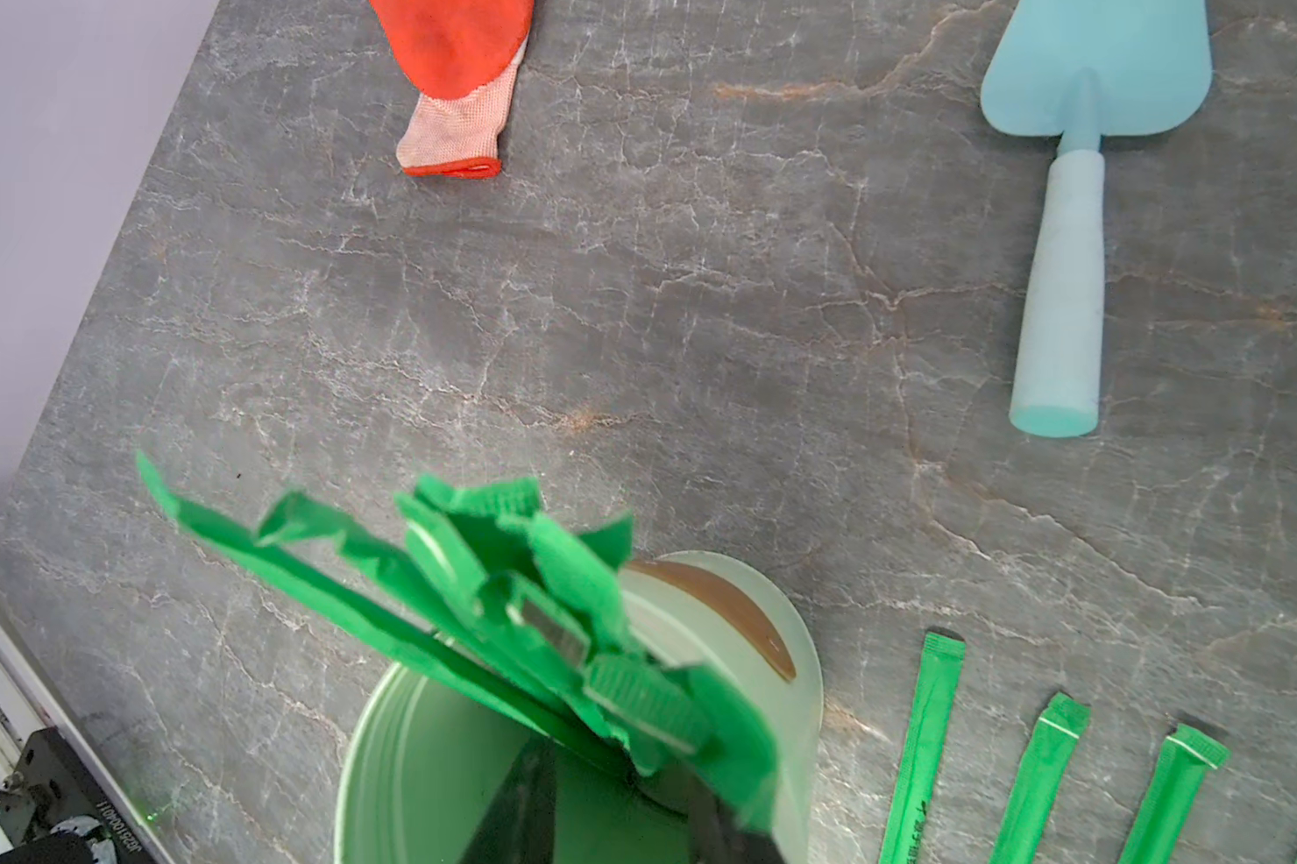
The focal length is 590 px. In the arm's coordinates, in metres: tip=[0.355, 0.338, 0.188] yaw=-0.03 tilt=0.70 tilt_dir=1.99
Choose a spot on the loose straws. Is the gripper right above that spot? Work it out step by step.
Loose straws: at (911, 795)
Going straight down, the gripper lands at: (754, 629)
Offset right in the image ≈ 0.059 m
Offset up in the image ≈ -0.055 m
Image right, in the arm's axes = (cos(yaw), sin(yaw)) = (cos(-0.03), sin(-0.03)) = (1.000, -0.030)
Image up, in the arm's axes = (-sin(yaw), cos(yaw)) = (0.030, 1.000)
Move = offset right × image right + offset up × image up = 0.059 × (1.000, -0.030) + (-0.055) × (0.030, 1.000) = (0.057, -0.057) m
New position = tip + move = (0.355, 0.338) + (0.057, -0.057) = (0.412, 0.281) m
Distance to move = √(0.057² + (-0.057)²) = 0.081 m
Lined up (within 0.02 m)? 0.081 ≥ 0.02, so no
